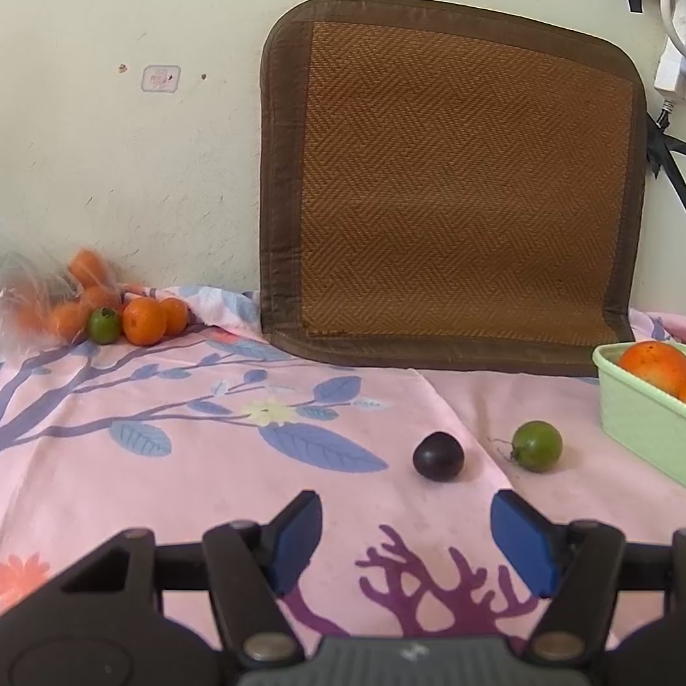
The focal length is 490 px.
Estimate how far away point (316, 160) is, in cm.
38.1
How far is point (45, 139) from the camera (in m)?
0.300
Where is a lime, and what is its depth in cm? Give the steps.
Position in the image: (538, 441)
Edges: (537, 420), (537, 471)
Size in pixels = 471 − 420 = 51 px
True size ≈ 2.9 cm
Depth = focal length × true size / size in pixels = 490 × 2.9 / 51 = 27.9 cm
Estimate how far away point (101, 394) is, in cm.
25.5
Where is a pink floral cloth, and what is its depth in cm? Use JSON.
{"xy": [8, 470], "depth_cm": 17.3}
